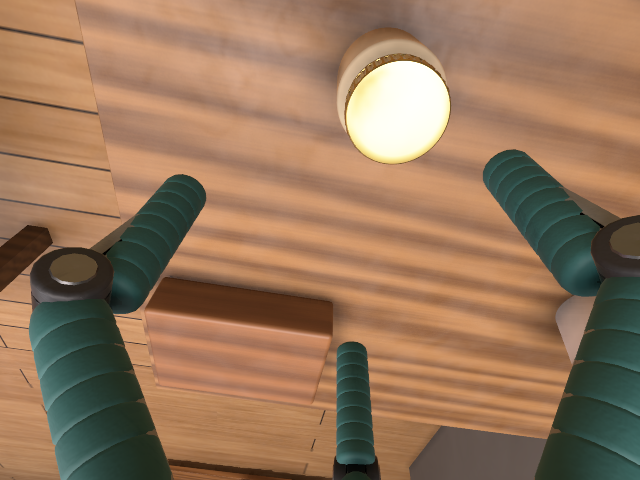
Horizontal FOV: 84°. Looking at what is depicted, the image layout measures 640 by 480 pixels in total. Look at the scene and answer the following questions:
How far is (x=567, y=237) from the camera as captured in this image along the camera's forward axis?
71mm

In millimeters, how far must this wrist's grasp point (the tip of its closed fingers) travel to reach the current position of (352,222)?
260

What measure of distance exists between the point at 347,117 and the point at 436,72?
0.184ft

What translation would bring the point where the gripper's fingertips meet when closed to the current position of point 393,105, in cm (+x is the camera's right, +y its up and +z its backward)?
(3.6, 8.5, -8.5)

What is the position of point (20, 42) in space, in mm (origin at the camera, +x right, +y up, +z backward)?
(-766, 505, -908)

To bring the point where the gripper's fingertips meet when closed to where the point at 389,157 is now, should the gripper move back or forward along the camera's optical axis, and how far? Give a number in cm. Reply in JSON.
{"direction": "forward", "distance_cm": 10.5}

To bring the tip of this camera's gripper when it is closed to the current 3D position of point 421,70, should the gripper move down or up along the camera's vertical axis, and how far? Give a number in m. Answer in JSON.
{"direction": "up", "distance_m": 0.101}

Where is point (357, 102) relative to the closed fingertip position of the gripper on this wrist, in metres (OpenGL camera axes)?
(0.014, 0.087, -0.085)

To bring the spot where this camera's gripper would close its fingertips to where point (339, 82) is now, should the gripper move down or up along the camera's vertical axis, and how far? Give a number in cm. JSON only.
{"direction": "up", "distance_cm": 11.2}

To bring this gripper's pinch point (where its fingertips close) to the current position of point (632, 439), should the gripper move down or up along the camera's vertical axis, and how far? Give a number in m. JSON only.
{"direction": "down", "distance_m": 0.022}

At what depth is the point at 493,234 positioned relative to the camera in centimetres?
38.8

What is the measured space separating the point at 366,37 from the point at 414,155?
0.10 meters

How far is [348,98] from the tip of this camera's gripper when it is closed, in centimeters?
12.6

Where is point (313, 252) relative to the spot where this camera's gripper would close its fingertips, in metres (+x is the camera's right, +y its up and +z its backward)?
(-0.017, -0.011, -0.285)

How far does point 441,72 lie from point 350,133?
7.2 cm

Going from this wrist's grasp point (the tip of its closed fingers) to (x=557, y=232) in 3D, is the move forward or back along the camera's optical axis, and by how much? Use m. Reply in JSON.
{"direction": "back", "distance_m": 0.056}

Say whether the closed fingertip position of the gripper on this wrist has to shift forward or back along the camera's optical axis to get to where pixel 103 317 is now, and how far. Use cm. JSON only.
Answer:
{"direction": "back", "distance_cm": 6.0}

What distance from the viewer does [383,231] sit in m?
0.39

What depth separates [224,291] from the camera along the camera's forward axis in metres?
0.44

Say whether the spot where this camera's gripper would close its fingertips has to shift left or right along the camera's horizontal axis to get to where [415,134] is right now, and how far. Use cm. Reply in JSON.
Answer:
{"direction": "right", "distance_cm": 5.2}
